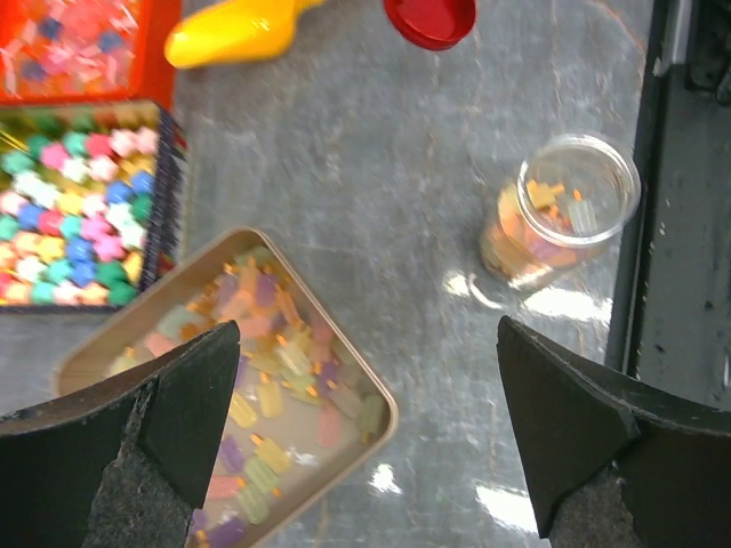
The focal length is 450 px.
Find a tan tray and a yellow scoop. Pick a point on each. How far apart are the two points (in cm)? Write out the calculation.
Tan tray: at (305, 484), depth ≈ 33.4 cm
Yellow scoop: at (232, 31), depth ≈ 37.0 cm
Difference in the image plane ≈ 36.6 cm
Depth difference = 37.0 − 33.4 = 3.6 cm
Total distance = √(difference in the image plane² + depth difference²) = √(36.6² + 3.6²) = 36.8 cm
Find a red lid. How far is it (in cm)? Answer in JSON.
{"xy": [432, 23], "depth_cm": 28.0}
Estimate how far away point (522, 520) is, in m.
0.32
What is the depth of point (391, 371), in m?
0.35
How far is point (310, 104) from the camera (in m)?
0.41
